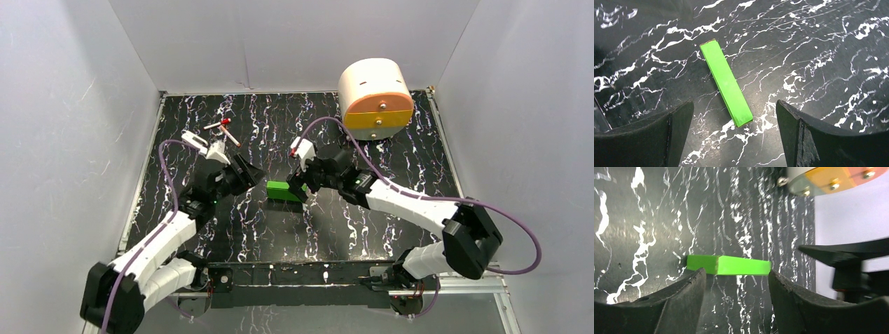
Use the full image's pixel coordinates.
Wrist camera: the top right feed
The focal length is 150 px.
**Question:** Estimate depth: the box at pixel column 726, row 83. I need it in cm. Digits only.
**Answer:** 20.5

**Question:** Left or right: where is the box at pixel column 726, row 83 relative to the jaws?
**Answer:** left

